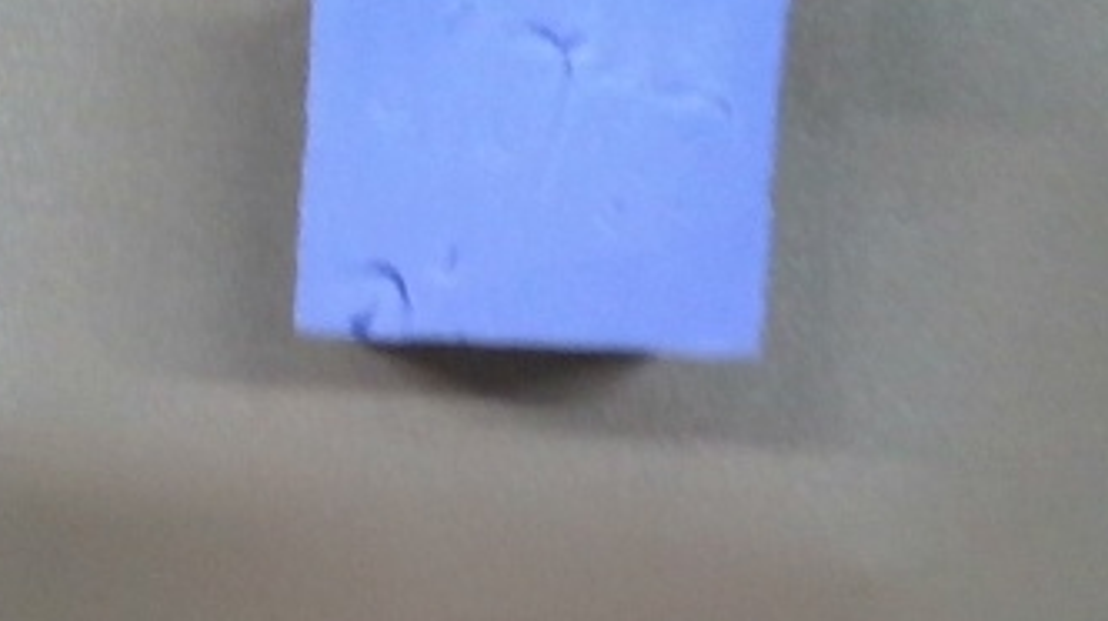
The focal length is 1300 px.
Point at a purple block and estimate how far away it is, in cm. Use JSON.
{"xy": [545, 51], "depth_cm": 15.6}
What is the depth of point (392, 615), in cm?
23.3
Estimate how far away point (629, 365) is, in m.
0.224
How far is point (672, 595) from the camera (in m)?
0.232
